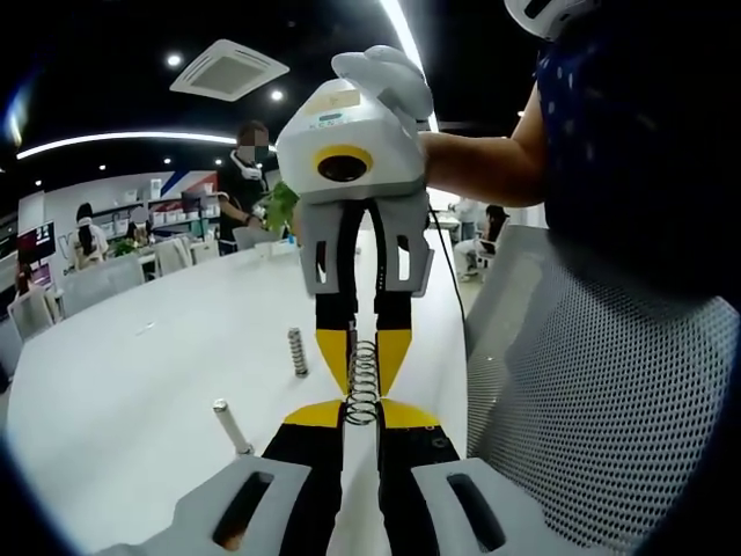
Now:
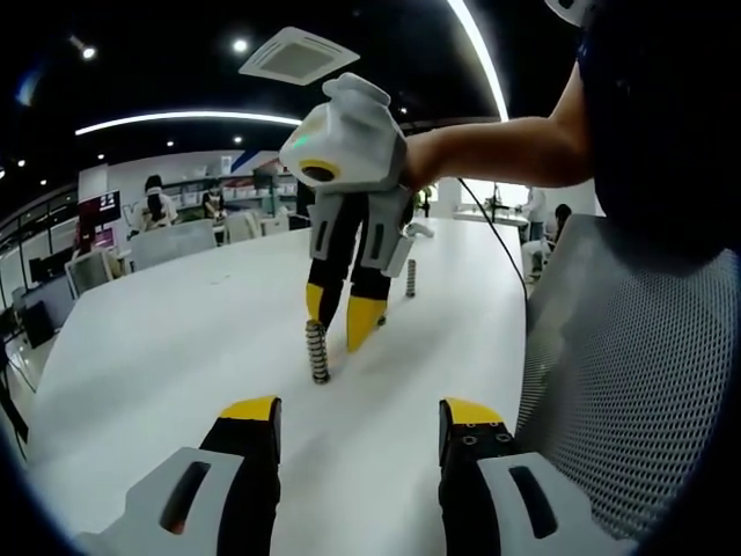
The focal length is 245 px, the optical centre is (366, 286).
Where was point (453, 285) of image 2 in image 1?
hidden
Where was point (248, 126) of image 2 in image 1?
[177, 146]
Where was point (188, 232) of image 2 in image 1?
[120, 265]
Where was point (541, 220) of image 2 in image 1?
[472, 220]
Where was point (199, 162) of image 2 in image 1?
[130, 186]
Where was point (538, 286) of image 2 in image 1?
[476, 305]
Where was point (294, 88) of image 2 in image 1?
[223, 105]
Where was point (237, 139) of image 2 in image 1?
[167, 160]
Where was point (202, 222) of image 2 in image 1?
[129, 256]
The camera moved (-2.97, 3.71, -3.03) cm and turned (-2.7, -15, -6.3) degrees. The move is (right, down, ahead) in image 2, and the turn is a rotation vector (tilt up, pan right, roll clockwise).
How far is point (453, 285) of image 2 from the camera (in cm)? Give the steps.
Same point in image 1: hidden, so can't triangulate
Depth by eye ~ 42.6 cm
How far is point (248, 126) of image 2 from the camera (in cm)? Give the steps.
Same point in image 1: (177, 146)
Lens distortion: too large to triangulate
Depth by eye ~ 374.3 cm
